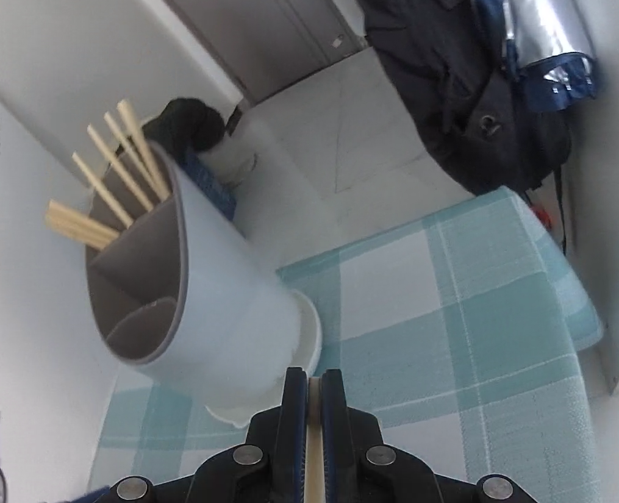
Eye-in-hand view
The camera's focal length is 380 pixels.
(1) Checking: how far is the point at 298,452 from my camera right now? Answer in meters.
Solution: 0.078 meters.
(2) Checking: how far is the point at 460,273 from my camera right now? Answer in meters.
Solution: 0.232 meters.
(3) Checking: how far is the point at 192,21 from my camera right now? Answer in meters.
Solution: 1.993 meters.
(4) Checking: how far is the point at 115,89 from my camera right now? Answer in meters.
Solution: 1.445 meters.
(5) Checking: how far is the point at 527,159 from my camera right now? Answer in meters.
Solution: 0.340 meters.
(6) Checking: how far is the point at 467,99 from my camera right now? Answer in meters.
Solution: 0.307 meters.
